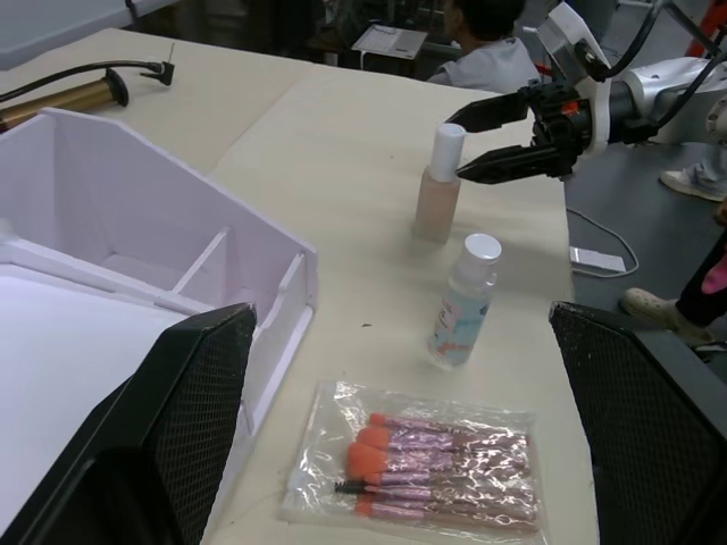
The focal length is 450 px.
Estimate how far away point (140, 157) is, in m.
0.288
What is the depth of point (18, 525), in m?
0.050
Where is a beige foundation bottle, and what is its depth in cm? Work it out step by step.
Pixel: (437, 192)
Edge pixels: (430, 239), (452, 123)
Size in the image = √((452 − 430)² + (239 − 123)²) = 118 px
True size ≈ 10.8 cm
Depth = focal length × true size / size in the image = 450 × 10.8 / 118 = 41.2 cm
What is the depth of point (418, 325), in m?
0.349
